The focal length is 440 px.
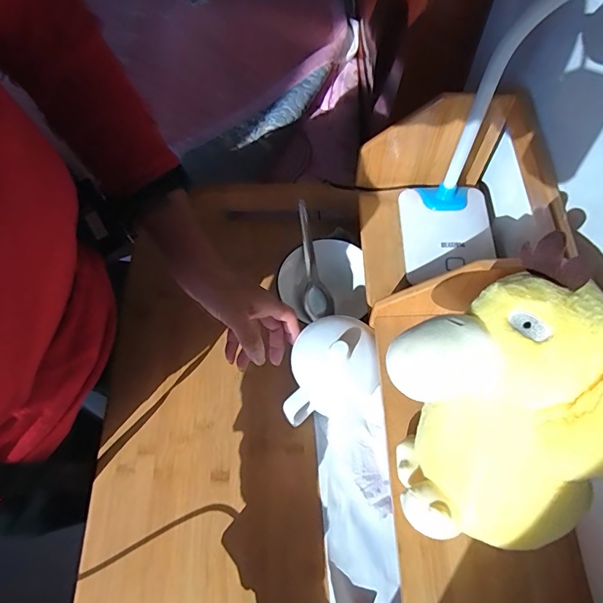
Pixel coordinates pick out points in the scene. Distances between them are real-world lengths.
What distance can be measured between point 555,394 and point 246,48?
43.58 inches

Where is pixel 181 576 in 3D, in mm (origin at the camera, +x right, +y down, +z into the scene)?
(-128, 296, 474)

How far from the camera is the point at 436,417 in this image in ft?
1.062

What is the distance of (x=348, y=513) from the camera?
0.481 m

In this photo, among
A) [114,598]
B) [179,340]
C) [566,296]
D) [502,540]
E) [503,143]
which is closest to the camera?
[566,296]

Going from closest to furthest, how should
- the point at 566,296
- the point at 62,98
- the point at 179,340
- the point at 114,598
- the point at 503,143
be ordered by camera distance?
the point at 566,296 < the point at 62,98 < the point at 114,598 < the point at 179,340 < the point at 503,143

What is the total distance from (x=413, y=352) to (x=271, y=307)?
192 millimetres

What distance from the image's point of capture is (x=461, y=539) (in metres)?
0.358

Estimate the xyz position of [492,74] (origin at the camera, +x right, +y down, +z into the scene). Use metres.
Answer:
(0.170, -0.202, 0.388)

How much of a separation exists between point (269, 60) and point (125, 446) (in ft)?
3.061

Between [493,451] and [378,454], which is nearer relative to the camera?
[493,451]

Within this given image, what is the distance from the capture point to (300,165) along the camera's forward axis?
928 millimetres

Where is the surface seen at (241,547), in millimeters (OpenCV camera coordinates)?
(-65, 269, 479)

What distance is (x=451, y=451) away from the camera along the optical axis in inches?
11.93

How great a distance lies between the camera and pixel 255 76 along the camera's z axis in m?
1.070

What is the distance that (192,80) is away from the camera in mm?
1105

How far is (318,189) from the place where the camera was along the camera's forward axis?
613 mm

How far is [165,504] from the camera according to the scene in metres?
0.500

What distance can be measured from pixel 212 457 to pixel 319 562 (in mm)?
167

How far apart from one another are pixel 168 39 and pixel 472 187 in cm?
98.3

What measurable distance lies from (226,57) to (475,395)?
3.570 ft

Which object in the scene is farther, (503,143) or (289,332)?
(503,143)

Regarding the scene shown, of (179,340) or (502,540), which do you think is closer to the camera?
(502,540)
